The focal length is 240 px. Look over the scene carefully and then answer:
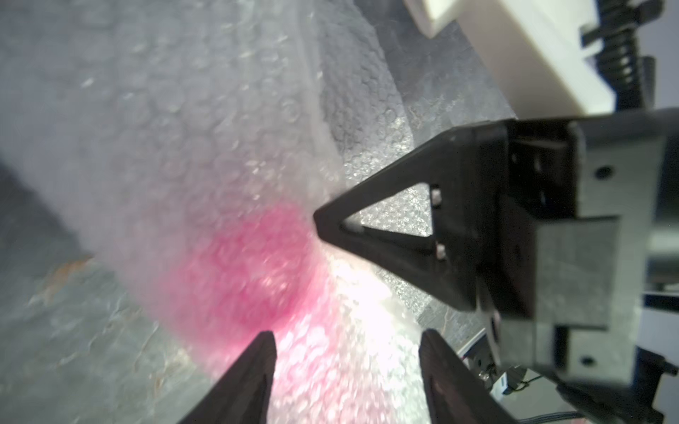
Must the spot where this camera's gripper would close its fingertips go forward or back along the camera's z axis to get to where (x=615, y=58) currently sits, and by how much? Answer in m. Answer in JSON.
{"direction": "back", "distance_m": 0.030}

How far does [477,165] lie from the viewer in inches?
3.14

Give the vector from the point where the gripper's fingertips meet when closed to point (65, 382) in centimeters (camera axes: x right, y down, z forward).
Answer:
(-16.4, 4.6, 4.6)

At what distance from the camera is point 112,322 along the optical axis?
149mm

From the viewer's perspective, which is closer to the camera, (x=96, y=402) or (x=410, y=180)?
(x=410, y=180)

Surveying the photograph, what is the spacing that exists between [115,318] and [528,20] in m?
0.242

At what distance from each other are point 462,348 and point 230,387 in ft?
1.068

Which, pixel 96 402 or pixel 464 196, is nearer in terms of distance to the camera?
pixel 464 196

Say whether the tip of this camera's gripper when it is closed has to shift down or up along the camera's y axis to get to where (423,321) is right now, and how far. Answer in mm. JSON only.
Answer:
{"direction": "down", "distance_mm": 68}

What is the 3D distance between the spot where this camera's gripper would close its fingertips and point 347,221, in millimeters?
51

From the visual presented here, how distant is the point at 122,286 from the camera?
0.149 meters

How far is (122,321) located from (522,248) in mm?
215

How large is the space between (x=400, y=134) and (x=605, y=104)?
180 mm

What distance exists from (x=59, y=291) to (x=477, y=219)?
22.1 centimetres

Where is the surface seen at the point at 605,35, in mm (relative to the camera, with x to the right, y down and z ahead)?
(74, -46, 66)

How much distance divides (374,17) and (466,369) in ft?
0.822

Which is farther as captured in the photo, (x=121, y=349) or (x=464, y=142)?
(x=121, y=349)

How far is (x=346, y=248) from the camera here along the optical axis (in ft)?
0.372

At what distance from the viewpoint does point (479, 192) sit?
0.268 ft

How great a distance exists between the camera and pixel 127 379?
0.505 ft

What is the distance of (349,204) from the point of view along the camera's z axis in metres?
0.108

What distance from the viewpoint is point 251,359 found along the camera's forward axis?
0.248 feet

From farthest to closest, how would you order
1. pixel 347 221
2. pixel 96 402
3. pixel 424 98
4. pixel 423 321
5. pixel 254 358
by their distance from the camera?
pixel 423 321 > pixel 424 98 > pixel 96 402 > pixel 347 221 > pixel 254 358

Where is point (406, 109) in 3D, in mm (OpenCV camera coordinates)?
(64, -93, 237)

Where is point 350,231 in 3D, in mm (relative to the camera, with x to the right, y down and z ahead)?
(5, 10, 116)

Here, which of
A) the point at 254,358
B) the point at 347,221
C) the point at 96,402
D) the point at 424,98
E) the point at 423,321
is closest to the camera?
the point at 254,358

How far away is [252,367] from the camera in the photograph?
0.075 metres
